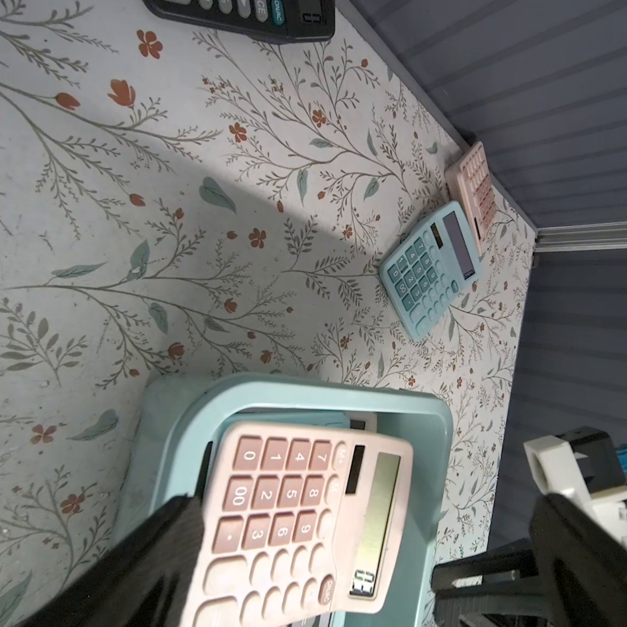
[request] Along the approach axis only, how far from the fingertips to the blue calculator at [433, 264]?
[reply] About 37.4cm.
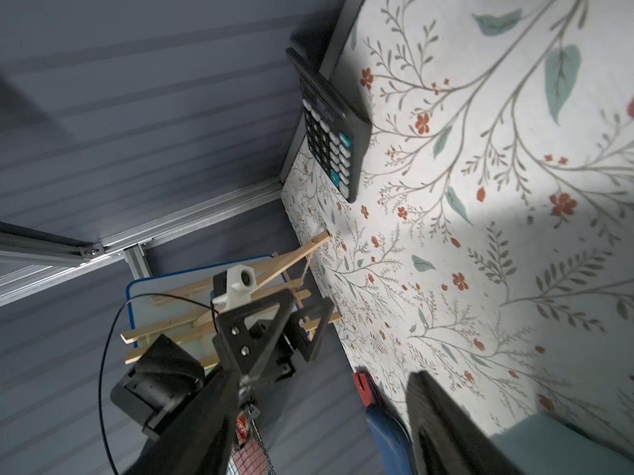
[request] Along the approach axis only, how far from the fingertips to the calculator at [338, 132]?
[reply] About 23.0cm.
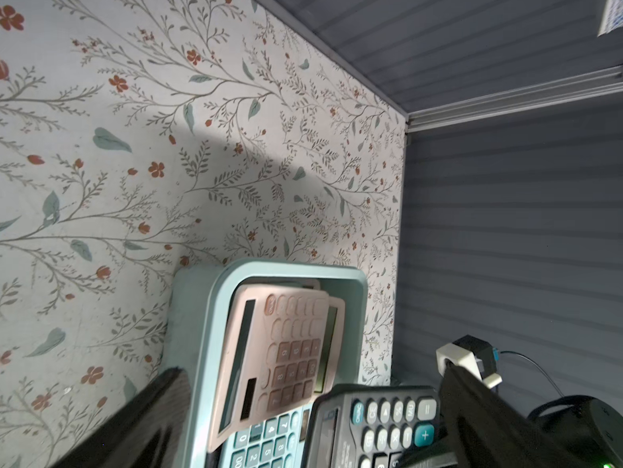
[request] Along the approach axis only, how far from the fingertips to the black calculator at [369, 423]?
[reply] About 6.9cm.
